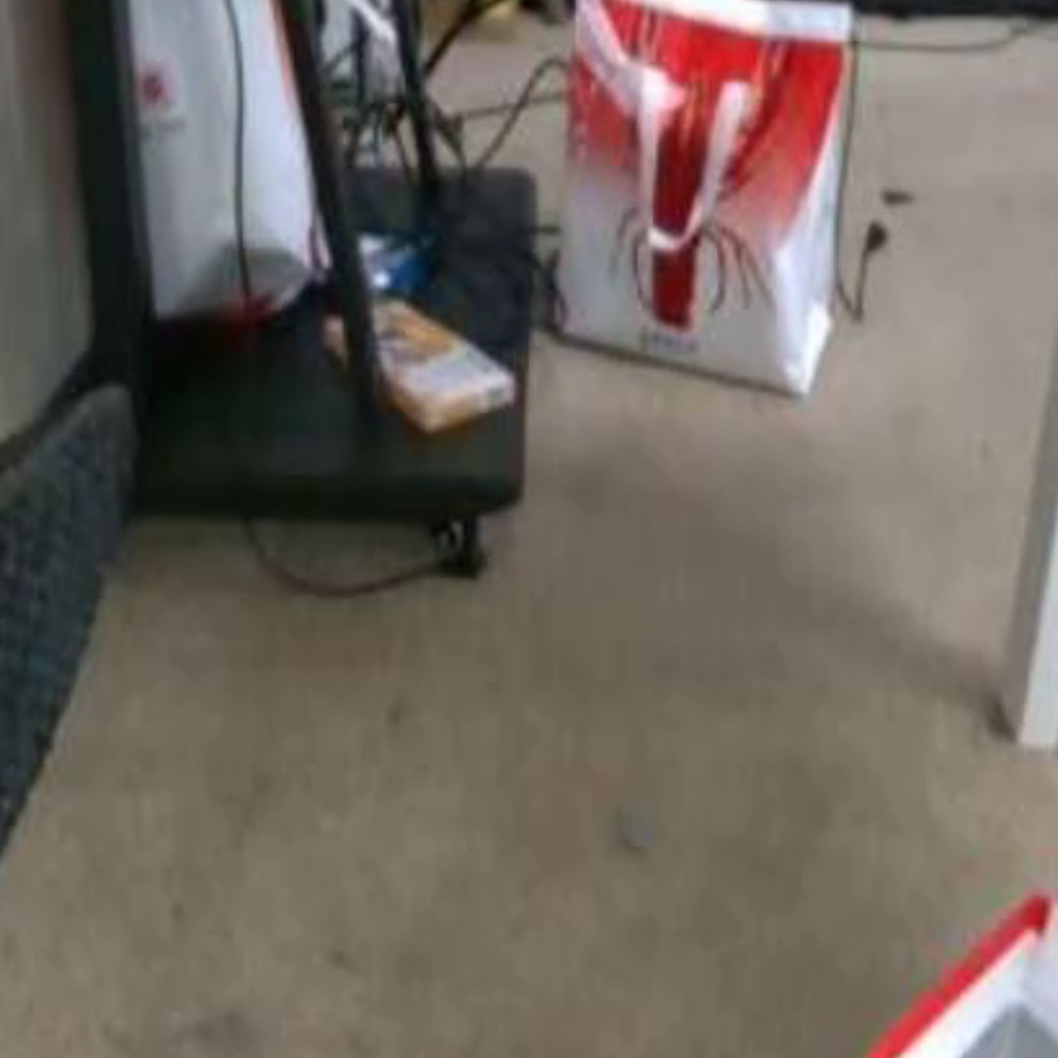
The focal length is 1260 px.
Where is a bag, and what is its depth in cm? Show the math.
Position in the image: (705, 169)
Edges: (565, 165), (841, 187)
Span in the image = sqrt((841 - 565)^2 + (187 - 165)^2) = 277 px
Physical span ≈ 29.4 cm
Depth = focal length * physical span / span in the image = 1260 * 29.4 / 277 = 133.7 cm
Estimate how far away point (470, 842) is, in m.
0.827
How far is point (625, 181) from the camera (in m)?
1.337
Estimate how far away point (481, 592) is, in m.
1.047
